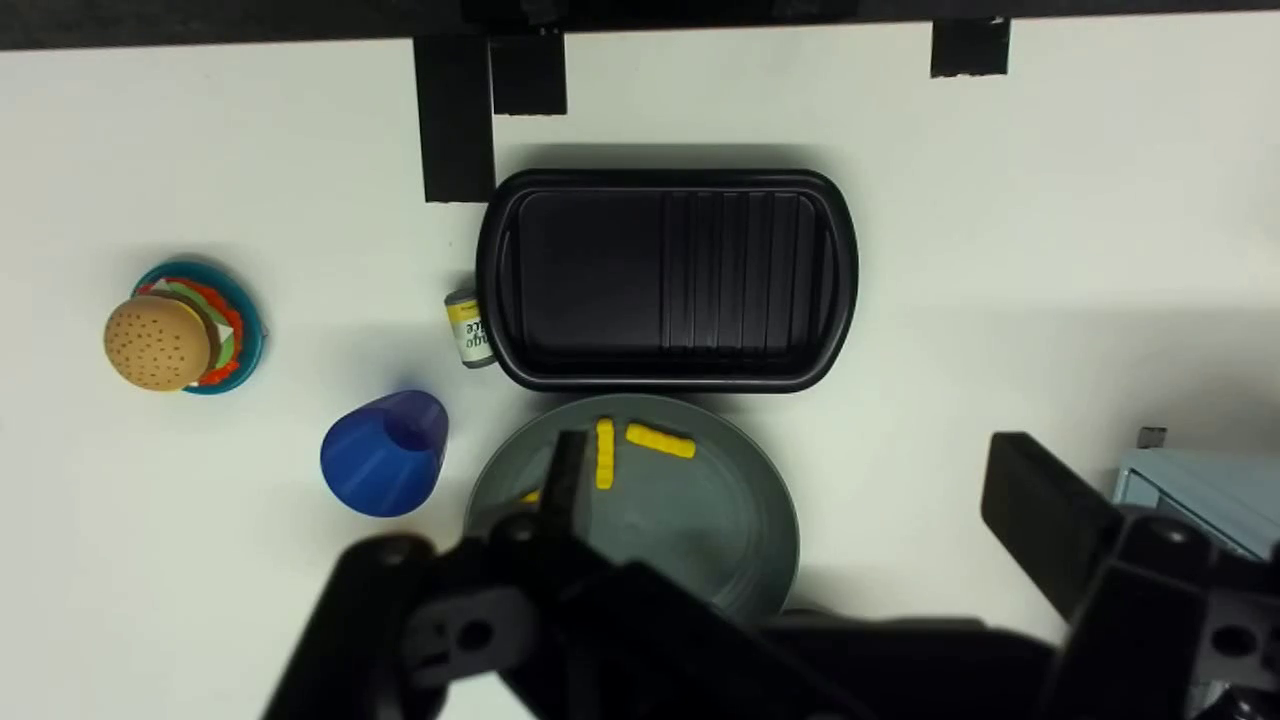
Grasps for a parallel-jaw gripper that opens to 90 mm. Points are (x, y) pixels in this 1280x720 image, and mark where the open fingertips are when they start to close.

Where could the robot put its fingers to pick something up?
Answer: [[338, 411], [438, 492]]

